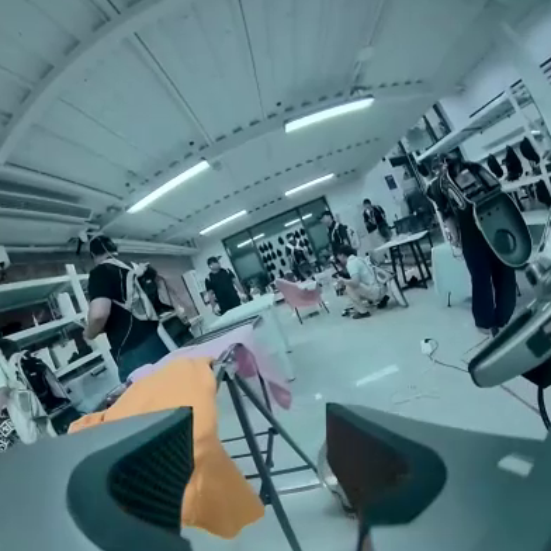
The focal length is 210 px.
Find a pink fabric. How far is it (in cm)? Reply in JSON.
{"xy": [300, 297], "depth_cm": 351.8}
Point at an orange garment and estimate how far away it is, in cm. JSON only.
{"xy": [218, 489], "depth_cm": 22.8}
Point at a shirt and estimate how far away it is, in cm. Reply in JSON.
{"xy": [125, 332], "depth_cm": 119.2}
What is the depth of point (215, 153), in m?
2.361
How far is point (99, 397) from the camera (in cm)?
162.7
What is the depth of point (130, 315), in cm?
119.3
